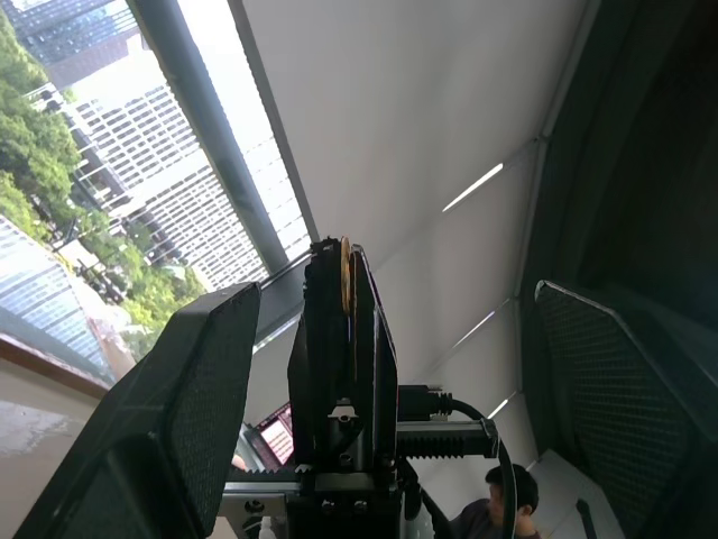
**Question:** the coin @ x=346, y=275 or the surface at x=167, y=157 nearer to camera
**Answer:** The coin @ x=346, y=275.

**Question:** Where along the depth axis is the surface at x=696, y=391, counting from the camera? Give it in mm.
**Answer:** 62 millimeters.

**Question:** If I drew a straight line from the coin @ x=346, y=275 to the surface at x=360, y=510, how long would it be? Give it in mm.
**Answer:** 71 millimeters.

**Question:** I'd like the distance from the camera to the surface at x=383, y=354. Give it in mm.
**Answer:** 130 millimeters.

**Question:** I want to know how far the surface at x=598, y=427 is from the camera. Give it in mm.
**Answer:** 78 millimeters.

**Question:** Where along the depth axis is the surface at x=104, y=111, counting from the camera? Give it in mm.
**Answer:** 1142 millimeters.

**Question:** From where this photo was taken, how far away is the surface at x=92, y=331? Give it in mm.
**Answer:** 633 millimeters.

